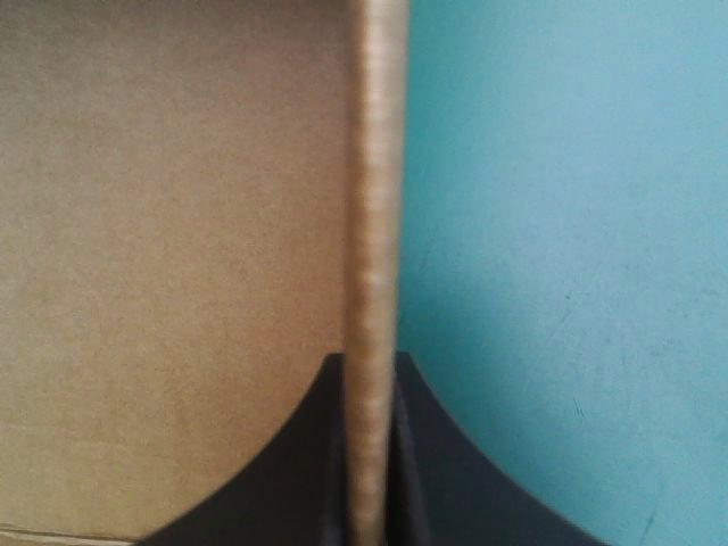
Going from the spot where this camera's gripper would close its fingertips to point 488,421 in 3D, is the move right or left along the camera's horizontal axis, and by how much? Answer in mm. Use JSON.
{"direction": "right", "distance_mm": 63}

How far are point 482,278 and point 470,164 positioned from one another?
0.231ft

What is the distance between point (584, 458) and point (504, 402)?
0.044 metres

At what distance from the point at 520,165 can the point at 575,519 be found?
18.6 cm

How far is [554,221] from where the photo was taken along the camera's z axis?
312 millimetres

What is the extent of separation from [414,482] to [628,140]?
29.4 cm

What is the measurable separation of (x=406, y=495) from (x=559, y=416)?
23.6cm

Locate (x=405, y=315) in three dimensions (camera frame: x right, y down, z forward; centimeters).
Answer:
(2.4, 3.9, 31.9)

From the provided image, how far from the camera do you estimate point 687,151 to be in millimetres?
304

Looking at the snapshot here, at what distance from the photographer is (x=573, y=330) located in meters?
0.293

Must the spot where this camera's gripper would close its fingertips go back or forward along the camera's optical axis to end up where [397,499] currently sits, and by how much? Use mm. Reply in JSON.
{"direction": "back", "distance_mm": 38}

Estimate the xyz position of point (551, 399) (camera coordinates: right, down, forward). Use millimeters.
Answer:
(95, 78, 286)

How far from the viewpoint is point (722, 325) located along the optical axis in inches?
10.84

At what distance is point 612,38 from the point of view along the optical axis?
1.100ft

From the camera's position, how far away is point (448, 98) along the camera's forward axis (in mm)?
353

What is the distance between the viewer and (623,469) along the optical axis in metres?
0.268

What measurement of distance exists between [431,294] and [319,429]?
23.7 cm

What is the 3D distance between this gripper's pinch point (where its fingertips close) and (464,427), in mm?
189

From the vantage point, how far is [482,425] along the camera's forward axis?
0.291m

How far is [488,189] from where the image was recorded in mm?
328

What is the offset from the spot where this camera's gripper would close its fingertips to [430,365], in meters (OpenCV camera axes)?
(0.036, 0.033, 0.185)

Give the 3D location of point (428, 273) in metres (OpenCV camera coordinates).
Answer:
(0.038, 0.016, 0.323)
